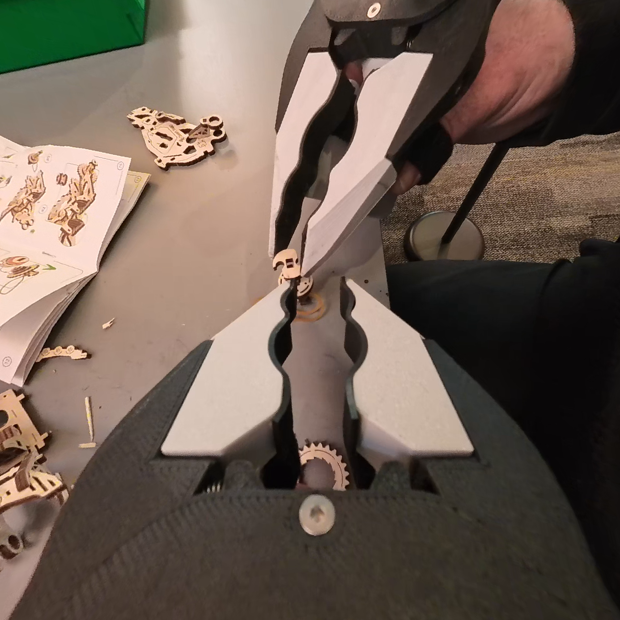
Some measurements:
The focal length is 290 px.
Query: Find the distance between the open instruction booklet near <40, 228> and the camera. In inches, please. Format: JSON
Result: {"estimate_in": 9.1}
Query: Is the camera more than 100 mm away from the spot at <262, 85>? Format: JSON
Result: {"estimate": true}
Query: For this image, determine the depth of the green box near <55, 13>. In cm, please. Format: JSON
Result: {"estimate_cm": 27.5}
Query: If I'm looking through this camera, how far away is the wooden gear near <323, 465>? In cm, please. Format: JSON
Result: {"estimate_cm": 16.1}
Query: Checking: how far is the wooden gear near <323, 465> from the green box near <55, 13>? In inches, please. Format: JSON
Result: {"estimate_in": 17.4}
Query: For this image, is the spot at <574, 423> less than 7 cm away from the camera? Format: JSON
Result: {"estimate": false}
